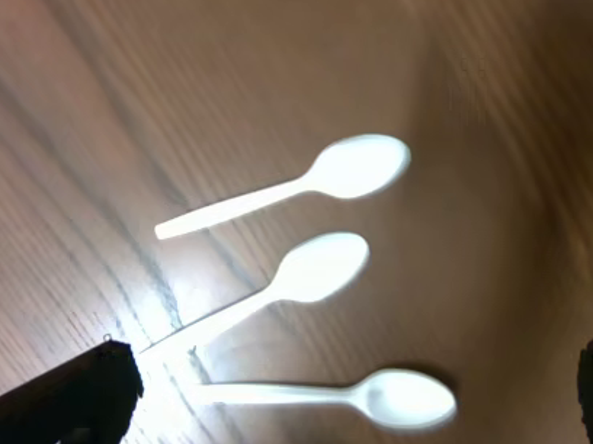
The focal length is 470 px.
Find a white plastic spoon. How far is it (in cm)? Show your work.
Position in the image: (398, 396)
Endpoints: (189, 399), (454, 399)
Size in the image = 454 - 189 = 265 px
Actual size: about 17.4 cm
Depth = focal length * actual size / size in the image = 470 * 17.4 / 265 = 30.9 cm
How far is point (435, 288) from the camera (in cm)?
31.4
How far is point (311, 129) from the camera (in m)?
0.30
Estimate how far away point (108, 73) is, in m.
0.30
